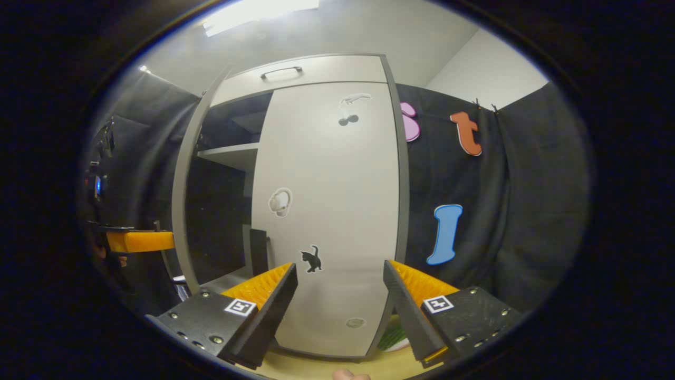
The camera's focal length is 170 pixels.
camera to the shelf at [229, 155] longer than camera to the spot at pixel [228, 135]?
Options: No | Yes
No
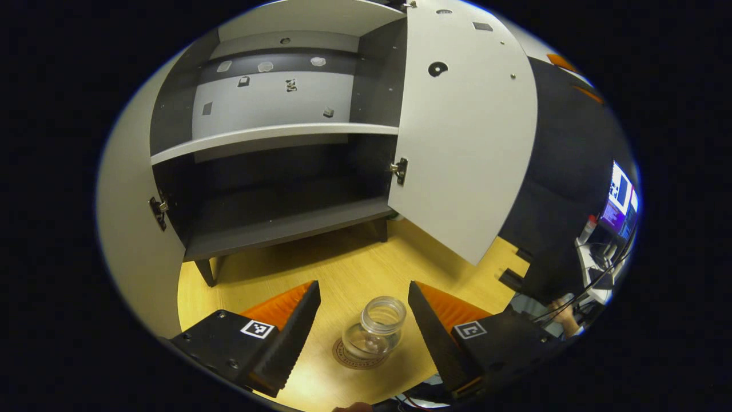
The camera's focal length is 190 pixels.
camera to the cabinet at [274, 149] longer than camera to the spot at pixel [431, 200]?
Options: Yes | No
Yes
